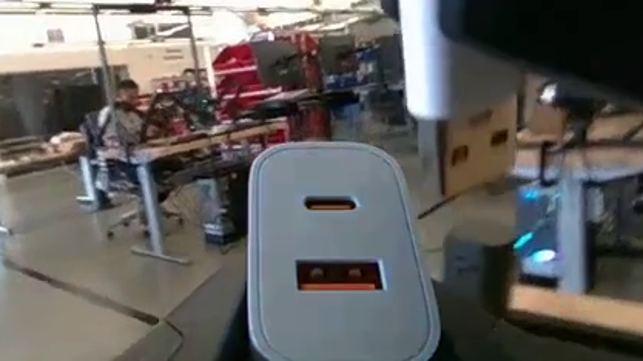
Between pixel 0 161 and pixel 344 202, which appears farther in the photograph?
pixel 0 161

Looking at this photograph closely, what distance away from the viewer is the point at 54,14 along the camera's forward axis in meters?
4.375

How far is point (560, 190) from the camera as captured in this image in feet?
6.272

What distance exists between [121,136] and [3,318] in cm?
136.4

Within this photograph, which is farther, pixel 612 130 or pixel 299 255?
pixel 612 130

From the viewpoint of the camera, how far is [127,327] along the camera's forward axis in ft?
7.988

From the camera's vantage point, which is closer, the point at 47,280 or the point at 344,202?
the point at 344,202

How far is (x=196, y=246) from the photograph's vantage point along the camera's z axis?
3566mm

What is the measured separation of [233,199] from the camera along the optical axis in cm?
358.5

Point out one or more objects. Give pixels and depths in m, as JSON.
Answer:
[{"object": "pale grey adapter", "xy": [333, 258], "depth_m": 0.077}]

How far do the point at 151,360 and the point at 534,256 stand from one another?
7.836 ft

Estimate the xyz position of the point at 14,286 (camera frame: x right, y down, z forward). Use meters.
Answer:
(-2.033, 0.700, 3.101)

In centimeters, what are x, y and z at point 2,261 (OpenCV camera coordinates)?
(-246.8, 62.6, 361.3)

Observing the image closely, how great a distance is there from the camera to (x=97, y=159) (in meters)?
3.596

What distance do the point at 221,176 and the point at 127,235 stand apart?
113.5 centimetres

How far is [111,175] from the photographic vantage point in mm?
3689

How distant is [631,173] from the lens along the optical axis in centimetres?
171.1

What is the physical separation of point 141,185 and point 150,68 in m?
1.448
